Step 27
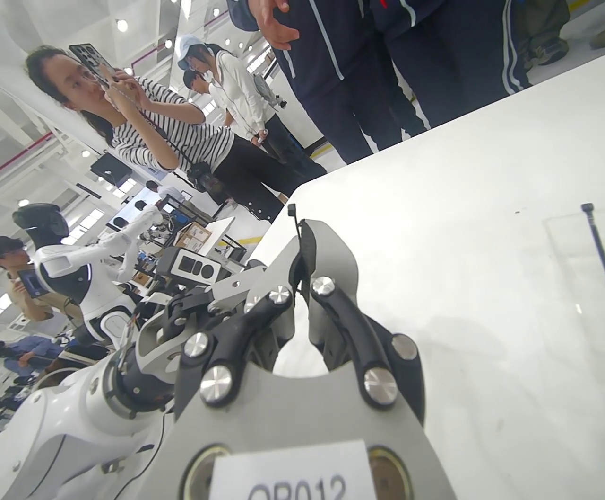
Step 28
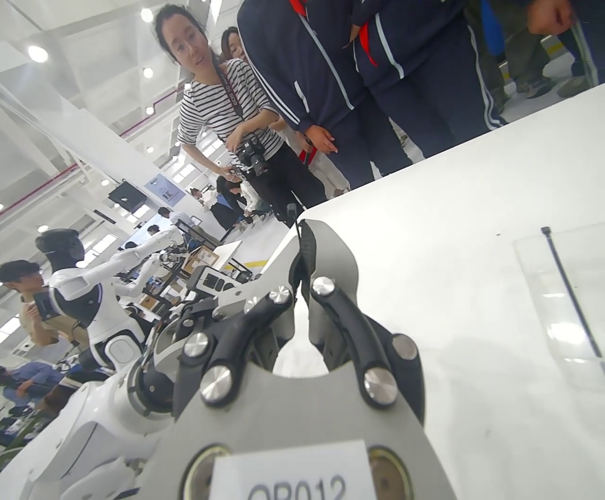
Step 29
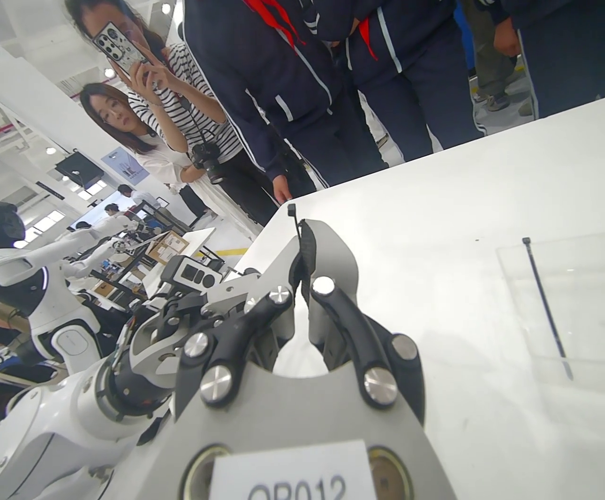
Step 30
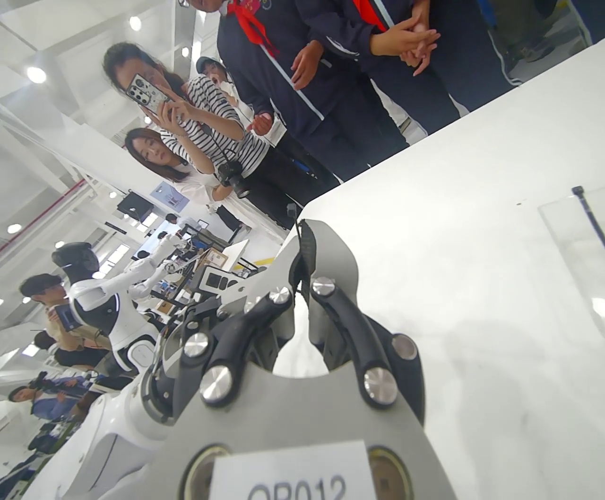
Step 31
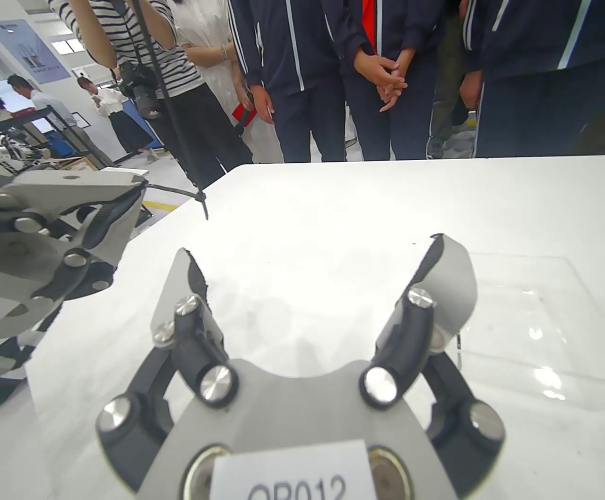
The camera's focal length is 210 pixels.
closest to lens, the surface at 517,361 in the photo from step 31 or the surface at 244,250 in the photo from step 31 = surface at 517,361 in the photo from step 31
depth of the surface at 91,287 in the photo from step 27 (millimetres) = 1150
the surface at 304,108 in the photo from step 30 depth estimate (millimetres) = 806
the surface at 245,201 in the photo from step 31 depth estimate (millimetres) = 453
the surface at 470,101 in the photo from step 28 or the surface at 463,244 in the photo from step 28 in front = surface at 463,244 in the photo from step 28
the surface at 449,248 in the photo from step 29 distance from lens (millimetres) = 259
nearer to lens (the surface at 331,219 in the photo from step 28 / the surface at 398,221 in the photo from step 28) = surface at 398,221 in the photo from step 28
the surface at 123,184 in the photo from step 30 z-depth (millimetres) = 3232
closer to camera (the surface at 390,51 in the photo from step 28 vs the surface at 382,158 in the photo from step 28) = surface at 390,51 in the photo from step 28
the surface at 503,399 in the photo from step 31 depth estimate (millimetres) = 149
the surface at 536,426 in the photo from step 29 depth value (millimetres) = 138
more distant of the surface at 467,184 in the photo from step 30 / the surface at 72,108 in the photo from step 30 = surface at 72,108 in the photo from step 30
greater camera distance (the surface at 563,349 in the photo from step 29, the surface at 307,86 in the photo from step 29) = surface at 307,86 in the photo from step 29
